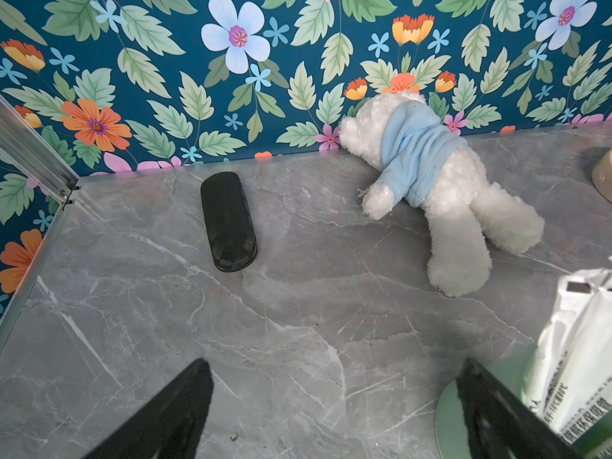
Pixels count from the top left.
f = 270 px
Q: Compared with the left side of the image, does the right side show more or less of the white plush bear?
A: more
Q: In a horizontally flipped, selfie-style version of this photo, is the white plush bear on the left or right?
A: left
